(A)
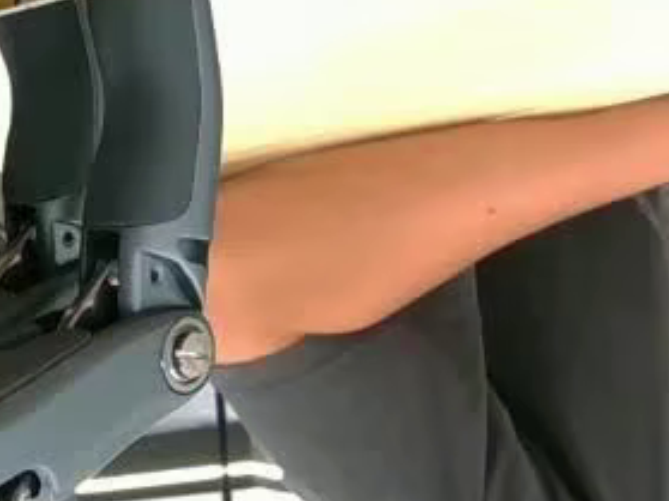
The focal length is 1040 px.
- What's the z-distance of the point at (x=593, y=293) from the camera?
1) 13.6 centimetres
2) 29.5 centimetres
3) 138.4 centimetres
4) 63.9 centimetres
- 4
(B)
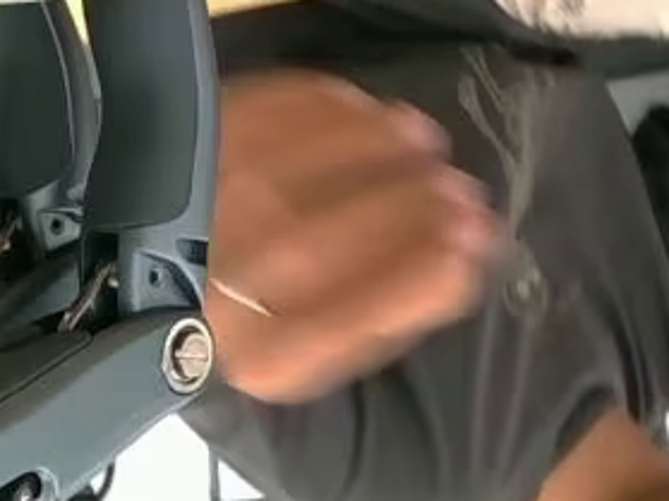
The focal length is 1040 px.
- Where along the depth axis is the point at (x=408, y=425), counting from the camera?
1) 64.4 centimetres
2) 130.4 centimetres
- 1
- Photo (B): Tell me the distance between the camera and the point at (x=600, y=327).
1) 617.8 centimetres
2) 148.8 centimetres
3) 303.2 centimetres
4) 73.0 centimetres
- 4
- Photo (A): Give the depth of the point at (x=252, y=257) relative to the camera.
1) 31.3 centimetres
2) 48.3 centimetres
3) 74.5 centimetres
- 2
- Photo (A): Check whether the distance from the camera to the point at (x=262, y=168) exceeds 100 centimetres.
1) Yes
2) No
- 2
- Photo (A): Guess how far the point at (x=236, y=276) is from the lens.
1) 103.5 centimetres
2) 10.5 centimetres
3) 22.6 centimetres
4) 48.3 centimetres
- 4
